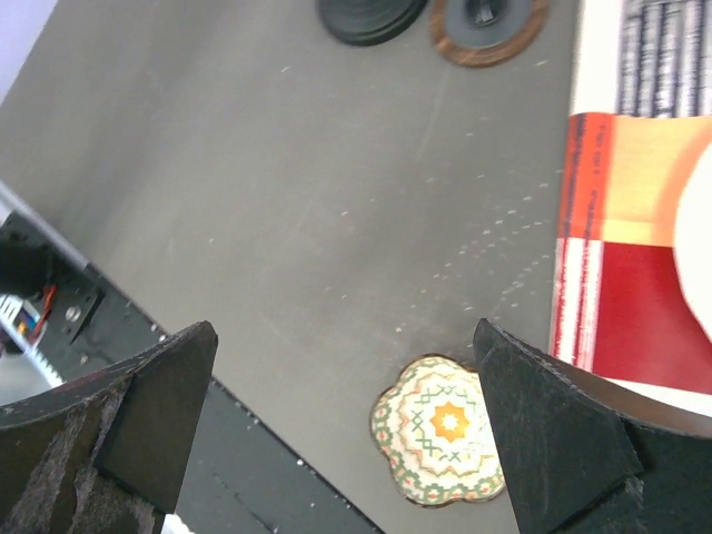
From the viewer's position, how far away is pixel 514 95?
0.35 m

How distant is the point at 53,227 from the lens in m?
0.52

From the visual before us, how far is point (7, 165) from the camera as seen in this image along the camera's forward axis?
22.49 inches

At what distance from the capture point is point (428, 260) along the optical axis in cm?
34.9

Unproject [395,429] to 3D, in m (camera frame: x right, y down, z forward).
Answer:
(0.029, 0.115, 0.315)

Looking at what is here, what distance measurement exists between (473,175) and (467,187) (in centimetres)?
1.1

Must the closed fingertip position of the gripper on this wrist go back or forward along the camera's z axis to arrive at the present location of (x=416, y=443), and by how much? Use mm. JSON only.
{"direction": "forward", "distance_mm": 169}

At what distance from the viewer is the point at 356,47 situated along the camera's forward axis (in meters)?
0.41

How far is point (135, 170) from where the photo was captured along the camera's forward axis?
0.48 meters

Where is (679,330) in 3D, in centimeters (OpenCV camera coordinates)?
(20.9, 3.9, 27.8)

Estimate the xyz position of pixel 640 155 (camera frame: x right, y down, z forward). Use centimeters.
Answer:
(19.8, -8.0, 30.0)

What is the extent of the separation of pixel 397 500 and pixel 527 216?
0.774 feet

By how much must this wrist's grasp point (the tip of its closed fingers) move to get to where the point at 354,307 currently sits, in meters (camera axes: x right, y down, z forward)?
(0.002, 0.011, 0.216)

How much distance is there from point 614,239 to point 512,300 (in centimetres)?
8.0

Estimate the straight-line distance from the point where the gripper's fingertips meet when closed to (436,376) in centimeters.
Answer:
18.9

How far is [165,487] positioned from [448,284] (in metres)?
0.27

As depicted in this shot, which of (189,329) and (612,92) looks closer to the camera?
(189,329)

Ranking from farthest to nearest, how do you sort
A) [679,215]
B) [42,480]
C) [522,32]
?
[522,32] → [679,215] → [42,480]

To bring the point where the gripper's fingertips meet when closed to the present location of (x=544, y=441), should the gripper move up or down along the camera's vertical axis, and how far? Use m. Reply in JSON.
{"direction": "down", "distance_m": 0.018}

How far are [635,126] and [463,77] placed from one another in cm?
13.7

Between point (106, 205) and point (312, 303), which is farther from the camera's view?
point (106, 205)

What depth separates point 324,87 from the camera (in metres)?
0.41

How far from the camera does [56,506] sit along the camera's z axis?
0.226ft

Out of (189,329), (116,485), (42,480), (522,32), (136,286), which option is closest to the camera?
(42,480)

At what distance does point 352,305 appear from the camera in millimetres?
366

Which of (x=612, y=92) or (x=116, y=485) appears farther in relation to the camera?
(x=612, y=92)
